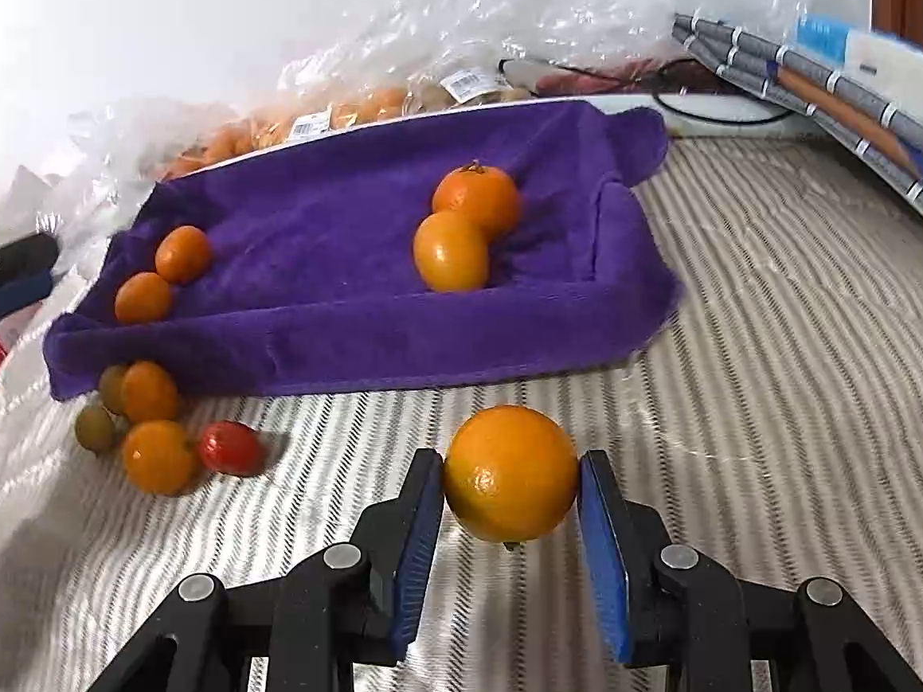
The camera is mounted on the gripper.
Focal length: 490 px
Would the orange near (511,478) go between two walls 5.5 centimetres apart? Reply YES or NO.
YES

